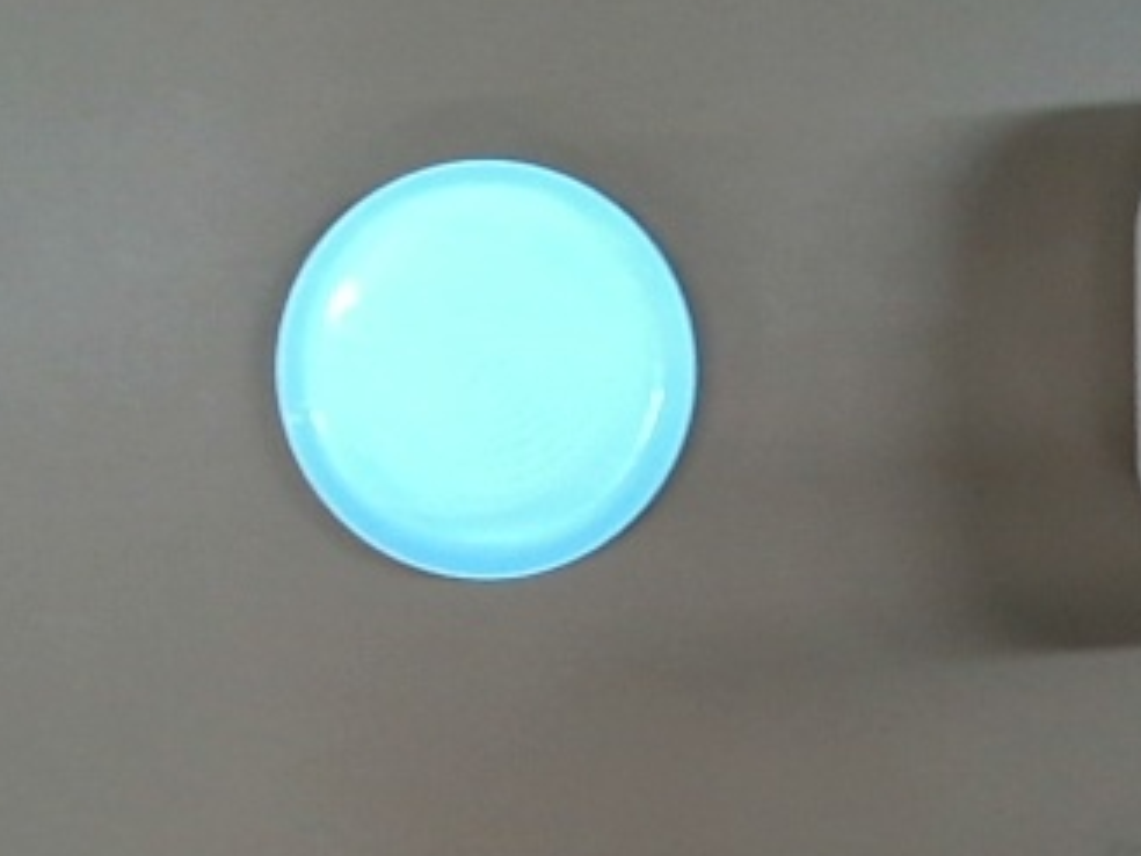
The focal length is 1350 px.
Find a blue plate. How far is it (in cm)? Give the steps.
Pixel: (488, 332)
Edge pixels: (485, 161), (485, 579)
Apparent size = 579 - 161 = 418 px
Actual size ≈ 18.6 cm
Distance from the camera = focal length · actual size / apparent size = 1350 · 18.6 / 418 = 60.1 cm
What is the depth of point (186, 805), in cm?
63.7
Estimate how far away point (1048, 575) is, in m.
0.652
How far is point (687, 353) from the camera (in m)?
0.610
